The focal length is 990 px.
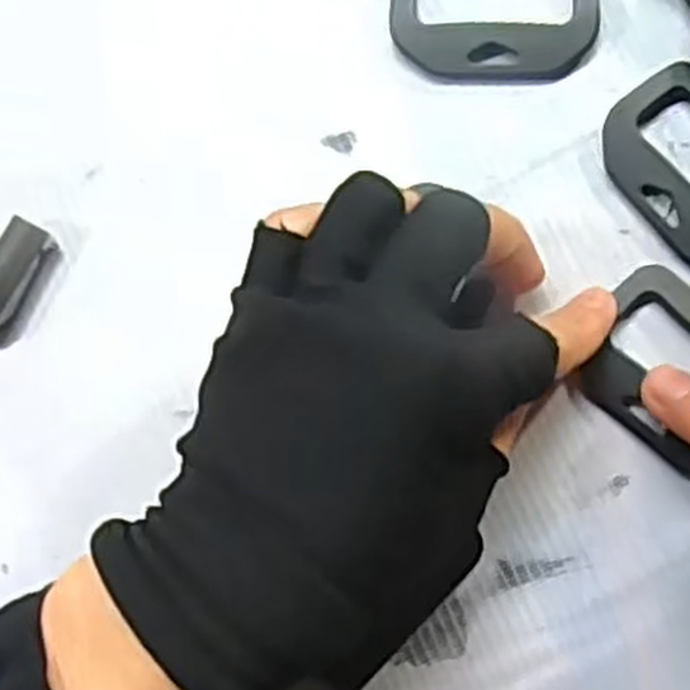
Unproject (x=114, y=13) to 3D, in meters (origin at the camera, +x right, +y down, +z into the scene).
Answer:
(-0.069, -0.101, 0.322)

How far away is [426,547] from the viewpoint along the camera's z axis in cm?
22.3

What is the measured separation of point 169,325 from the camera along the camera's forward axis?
301 millimetres

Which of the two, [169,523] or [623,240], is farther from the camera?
[623,240]

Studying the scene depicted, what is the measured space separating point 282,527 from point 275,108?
0.470 feet

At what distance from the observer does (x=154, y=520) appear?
234 mm

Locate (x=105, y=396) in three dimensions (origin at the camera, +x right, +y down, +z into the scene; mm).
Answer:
(-69, 15, 301)

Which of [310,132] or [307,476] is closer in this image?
[307,476]

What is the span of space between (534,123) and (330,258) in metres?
0.092

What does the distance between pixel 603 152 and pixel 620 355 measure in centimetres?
6.0

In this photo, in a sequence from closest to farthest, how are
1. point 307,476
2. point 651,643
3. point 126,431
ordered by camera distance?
point 307,476 < point 651,643 < point 126,431

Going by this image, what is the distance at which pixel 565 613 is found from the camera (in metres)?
0.271

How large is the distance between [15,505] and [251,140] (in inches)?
4.99

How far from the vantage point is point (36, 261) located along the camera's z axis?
0.307 metres

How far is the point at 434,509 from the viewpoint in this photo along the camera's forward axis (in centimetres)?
22.2

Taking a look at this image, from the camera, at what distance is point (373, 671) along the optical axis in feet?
0.901

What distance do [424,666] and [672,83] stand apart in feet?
0.596

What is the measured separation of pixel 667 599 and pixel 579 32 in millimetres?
167

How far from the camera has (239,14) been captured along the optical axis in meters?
0.315

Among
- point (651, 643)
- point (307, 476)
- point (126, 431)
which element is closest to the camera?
point (307, 476)

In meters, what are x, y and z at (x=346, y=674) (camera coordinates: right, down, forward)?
(0.001, 0.092, 0.274)

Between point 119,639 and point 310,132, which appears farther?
point 310,132

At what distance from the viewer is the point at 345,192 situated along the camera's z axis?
24.8cm
